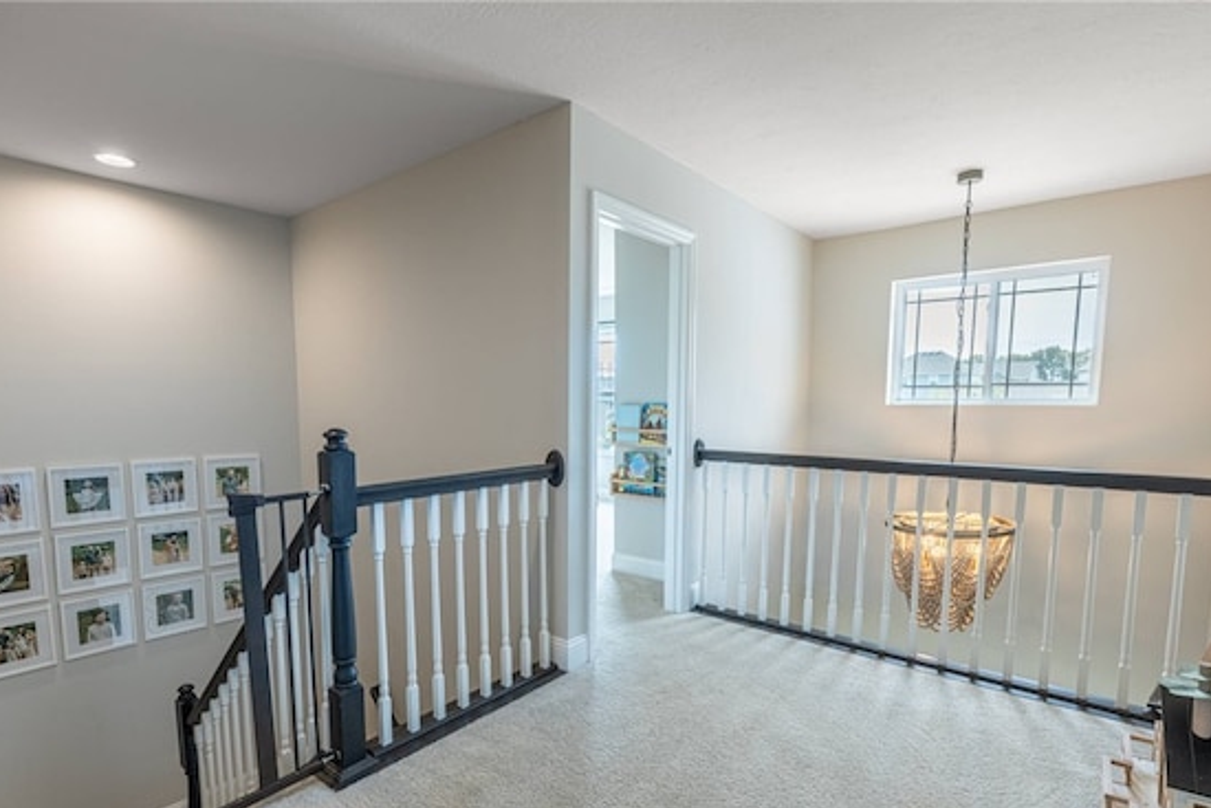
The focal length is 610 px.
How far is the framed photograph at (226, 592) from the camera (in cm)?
396.5
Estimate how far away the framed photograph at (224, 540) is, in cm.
393.8
